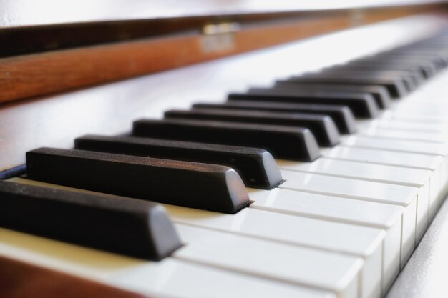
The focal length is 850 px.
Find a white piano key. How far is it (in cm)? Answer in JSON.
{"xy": [341, 215], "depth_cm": 27.5}
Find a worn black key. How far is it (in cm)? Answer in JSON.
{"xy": [142, 178], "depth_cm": 29.5}
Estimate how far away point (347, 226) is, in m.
0.27
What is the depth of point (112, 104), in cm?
38.6
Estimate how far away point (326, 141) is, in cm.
36.7
